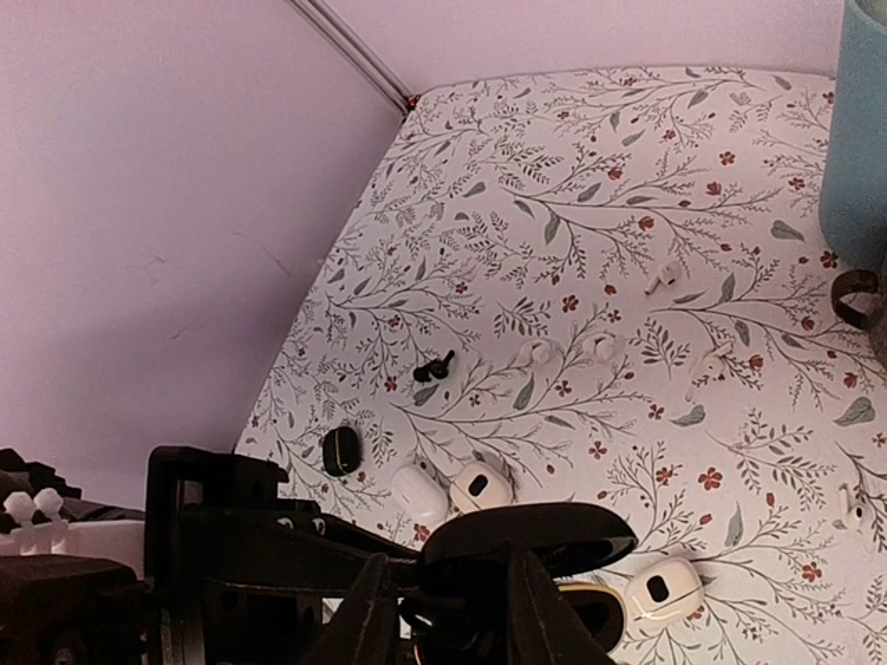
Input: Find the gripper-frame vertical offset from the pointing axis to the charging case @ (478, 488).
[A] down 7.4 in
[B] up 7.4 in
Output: [A] down 7.4 in
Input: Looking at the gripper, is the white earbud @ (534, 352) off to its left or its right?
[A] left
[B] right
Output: [B] right
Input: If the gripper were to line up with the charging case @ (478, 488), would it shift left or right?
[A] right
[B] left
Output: [A] right
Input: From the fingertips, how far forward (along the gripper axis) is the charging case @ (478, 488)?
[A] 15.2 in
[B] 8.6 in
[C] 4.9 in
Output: [B] 8.6 in
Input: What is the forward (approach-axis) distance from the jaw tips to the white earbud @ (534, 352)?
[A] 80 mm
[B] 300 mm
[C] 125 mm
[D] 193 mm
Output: [B] 300 mm
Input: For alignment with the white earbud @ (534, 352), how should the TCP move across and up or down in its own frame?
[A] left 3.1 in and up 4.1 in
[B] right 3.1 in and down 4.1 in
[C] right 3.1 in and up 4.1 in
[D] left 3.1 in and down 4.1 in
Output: [B] right 3.1 in and down 4.1 in
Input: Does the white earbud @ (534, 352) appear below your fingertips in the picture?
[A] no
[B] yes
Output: [A] no
